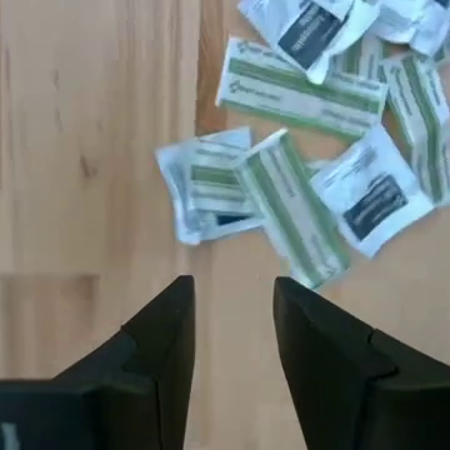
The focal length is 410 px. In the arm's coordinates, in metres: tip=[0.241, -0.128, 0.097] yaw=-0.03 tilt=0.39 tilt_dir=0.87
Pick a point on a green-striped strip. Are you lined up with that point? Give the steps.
Green-striped strip: at (288, 80)
Spot straight below the gripper: (176, 259)
Offset right in the image ≈ 0.054 m
Offset up in the image ≈ 0.088 m
Image right, in the arm's axes = (cos(yaw), sin(yaw)) = (cos(-0.03), sin(-0.03)) = (1.000, -0.030)
Image up, in the arm's axes = (-sin(yaw), cos(yaw)) = (0.030, 1.000)
Move = offset right * image right + offset up * image up = 0.054 * (1.000, -0.030) + 0.088 * (0.030, 1.000) = (0.057, 0.086) m
Goal = tip + move = (0.241, -0.128) + (0.057, 0.086) = (0.298, -0.042) m
Length of the move = sqrt(0.057^2 + 0.086^2) = 0.103 m
Lined up (within 0.02 m)? 0.103 >= 0.02, so no
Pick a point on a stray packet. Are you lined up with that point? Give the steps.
Stray packet: at (376, 200)
Spot straight below the gripper: (176, 259)
Offset right in the image ≈ 0.108 m
Offset up in the image ≈ 0.029 m
Image right, in the arm's axes = (cos(yaw), sin(yaw)) = (cos(-0.03), sin(-0.03)) = (1.000, -0.030)
Image up, in the arm's axes = (-sin(yaw), cos(yaw)) = (0.030, 1.000)
Move = offset right * image right + offset up * image up = 0.108 * (1.000, -0.030) + 0.029 * (0.030, 1.000) = (0.109, 0.026) m
Goal = tip + move = (0.241, -0.128) + (0.109, 0.026) = (0.350, -0.102) m
Length of the move = sqrt(0.109^2 + 0.026^2) = 0.112 m
Lined up (within 0.02 m)? 0.112 >= 0.02, so no
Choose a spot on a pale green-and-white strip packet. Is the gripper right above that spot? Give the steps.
Pale green-and-white strip packet: at (418, 101)
Spot straight below the gripper: (176, 259)
Offset right in the image ≈ 0.130 m
Offset up in the image ≈ 0.082 m
Image right, in the arm's axes = (cos(yaw), sin(yaw)) = (cos(-0.03), sin(-0.03)) = (1.000, -0.030)
Image up, in the arm's axes = (-sin(yaw), cos(yaw)) = (0.030, 1.000)
Move = offset right * image right + offset up * image up = 0.130 * (1.000, -0.030) + 0.082 * (0.030, 1.000) = (0.132, 0.078) m
Goal = tip + move = (0.241, -0.128) + (0.132, 0.078) = (0.373, -0.050) m
Length of the move = sqrt(0.132^2 + 0.078^2) = 0.153 m
Lined up (within 0.02 m)? 0.153 >= 0.02, so no
